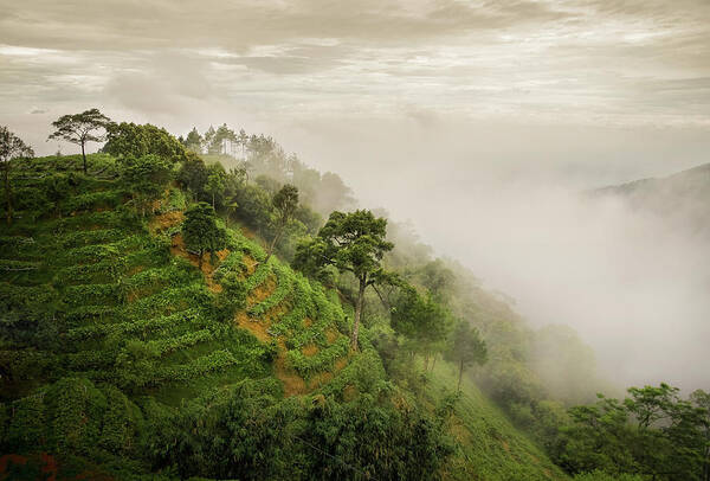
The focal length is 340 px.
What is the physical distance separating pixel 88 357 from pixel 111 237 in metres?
13.3

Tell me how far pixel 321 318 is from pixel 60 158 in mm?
51832

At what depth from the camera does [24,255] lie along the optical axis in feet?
92.9

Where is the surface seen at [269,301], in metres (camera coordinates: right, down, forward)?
(-8.38, 5.95, 32.97)

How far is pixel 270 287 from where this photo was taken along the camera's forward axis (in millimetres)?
35188

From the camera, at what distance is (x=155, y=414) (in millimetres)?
19547

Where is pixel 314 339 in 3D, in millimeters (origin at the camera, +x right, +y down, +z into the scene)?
(-3935, 9524, 32531)

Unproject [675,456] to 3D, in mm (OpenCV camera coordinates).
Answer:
(32958, 22236, 34750)

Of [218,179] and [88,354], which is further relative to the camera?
[218,179]

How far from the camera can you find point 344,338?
35281 millimetres

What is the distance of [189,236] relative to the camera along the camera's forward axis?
3031cm

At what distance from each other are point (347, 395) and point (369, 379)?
5.26 m

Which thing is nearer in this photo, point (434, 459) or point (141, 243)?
point (434, 459)

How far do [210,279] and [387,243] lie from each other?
55.5ft

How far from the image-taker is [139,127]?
164ft

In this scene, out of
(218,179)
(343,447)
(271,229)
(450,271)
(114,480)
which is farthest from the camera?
(450,271)

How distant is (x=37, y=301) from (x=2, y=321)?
5.36m

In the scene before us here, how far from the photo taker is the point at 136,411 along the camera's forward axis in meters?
19.6

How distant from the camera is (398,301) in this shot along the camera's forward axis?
3994cm

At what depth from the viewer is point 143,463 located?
15.0 metres

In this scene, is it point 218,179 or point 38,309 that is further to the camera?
point 218,179

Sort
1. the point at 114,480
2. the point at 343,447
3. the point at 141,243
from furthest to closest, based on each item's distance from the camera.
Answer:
the point at 141,243 → the point at 343,447 → the point at 114,480

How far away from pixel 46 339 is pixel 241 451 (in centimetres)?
1524
